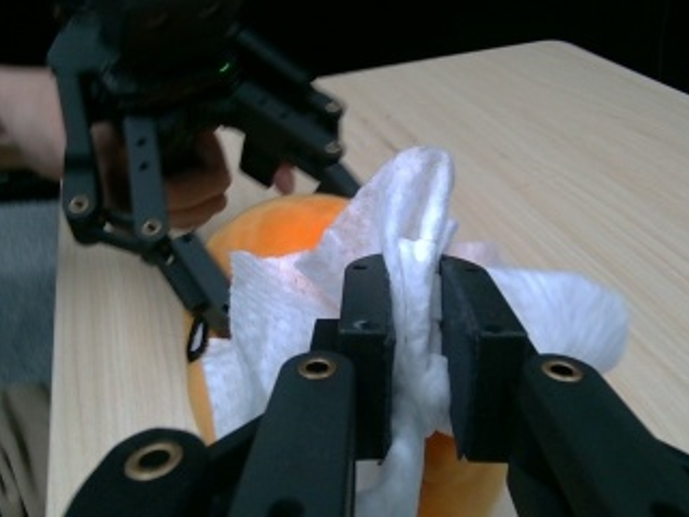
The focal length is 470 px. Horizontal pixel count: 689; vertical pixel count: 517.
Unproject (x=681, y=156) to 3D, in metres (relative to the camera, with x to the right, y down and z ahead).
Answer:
(0.289, -0.088, 0.386)

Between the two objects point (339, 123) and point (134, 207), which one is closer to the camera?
point (134, 207)

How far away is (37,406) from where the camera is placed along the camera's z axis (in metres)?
0.350

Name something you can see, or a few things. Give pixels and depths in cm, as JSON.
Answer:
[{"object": "white tissue", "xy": [405, 281], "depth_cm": 9.6}]

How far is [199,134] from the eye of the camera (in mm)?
218

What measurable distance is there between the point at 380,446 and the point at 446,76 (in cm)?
52.2

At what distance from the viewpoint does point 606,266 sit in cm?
28.9

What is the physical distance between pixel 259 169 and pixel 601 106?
0.398m

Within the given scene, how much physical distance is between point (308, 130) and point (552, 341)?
0.412ft

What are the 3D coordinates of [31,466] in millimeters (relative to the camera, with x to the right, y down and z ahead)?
(-202, 135, 311)

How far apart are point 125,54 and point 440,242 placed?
0.446 ft

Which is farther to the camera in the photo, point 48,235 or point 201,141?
point 48,235

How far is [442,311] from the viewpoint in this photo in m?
0.094

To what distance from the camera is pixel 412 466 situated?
8.0cm

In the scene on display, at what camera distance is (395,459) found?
0.260 ft

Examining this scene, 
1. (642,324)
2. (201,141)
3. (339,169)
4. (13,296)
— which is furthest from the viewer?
(13,296)

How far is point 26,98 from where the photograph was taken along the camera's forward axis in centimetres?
23.3

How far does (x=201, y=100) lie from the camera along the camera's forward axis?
0.190m
